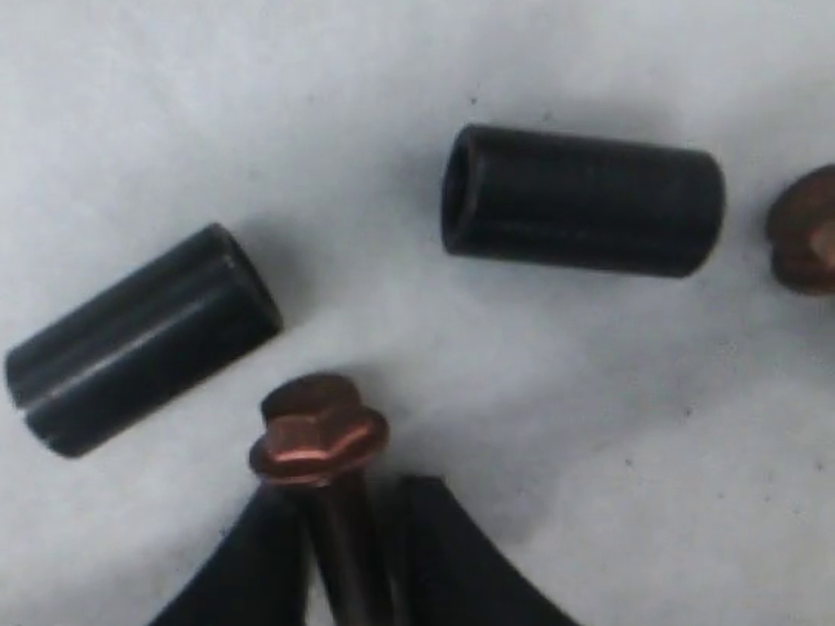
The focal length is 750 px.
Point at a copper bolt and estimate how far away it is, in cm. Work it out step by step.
Position in the image: (801, 213)
Opposite edges: (801, 179), (801, 292)
Span in pixels = 292 - 179 = 113 px
Physical span ~ 1.7 cm
Depth = focal length * physical span / span in pixels = 750 * 1.7 / 113 = 11.3 cm
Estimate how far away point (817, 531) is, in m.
0.133
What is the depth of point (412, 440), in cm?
12.3
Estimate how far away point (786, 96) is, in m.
0.116
